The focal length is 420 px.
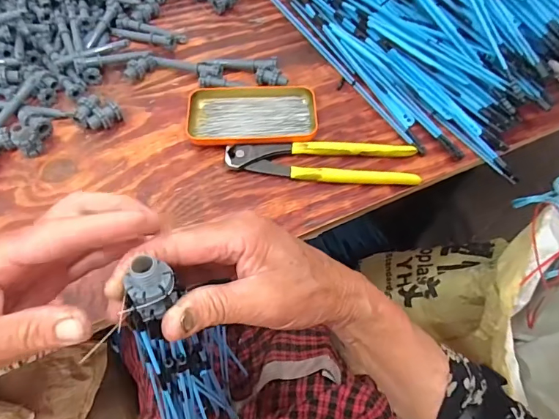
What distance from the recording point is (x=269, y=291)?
0.240 metres

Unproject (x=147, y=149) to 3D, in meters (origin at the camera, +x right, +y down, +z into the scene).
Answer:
(-0.150, -0.068, 0.479)

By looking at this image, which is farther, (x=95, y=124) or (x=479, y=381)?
(x=95, y=124)

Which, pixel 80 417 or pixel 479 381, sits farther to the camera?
pixel 80 417

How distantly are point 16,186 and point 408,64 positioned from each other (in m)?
0.469

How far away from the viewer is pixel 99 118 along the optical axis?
480 mm

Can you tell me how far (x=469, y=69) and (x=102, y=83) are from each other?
0.441m

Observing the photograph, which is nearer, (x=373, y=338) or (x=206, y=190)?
(x=373, y=338)

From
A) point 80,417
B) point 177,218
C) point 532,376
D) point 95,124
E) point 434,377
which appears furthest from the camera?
point 80,417

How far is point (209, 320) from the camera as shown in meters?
0.232

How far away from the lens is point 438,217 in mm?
1148

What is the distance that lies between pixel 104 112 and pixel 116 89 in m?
0.064

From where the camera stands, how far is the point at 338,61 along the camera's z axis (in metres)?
0.540

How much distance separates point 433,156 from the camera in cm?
47.5

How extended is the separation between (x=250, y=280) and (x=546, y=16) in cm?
43.7

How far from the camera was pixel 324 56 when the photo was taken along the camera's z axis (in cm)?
54.7

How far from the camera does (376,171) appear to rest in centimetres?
46.0

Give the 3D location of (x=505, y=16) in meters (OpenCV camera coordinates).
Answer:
(0.245, -0.209, 0.467)

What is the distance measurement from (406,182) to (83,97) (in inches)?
14.96

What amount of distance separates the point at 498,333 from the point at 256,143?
1.119ft

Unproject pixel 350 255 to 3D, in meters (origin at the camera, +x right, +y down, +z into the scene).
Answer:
(0.172, 0.111, 1.031)

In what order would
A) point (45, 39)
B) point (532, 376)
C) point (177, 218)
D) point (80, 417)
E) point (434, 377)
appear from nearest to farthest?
1. point (434, 377)
2. point (177, 218)
3. point (45, 39)
4. point (532, 376)
5. point (80, 417)

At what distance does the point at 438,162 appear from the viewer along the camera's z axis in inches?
18.52
